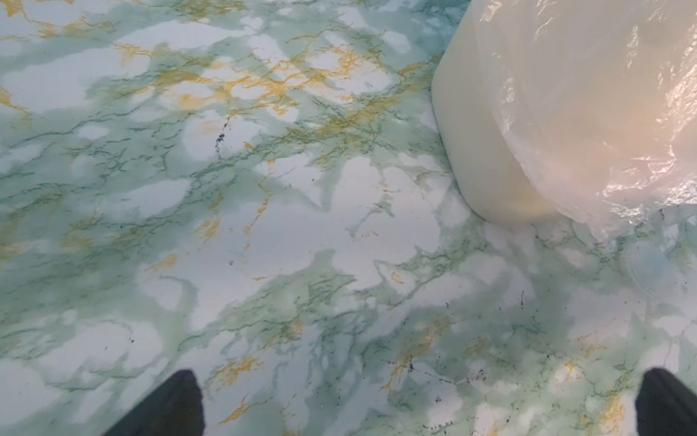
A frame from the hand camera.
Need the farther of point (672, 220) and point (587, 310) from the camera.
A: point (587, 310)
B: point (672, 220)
B
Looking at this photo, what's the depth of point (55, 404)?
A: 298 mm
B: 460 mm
A
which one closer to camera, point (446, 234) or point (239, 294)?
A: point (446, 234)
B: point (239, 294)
B
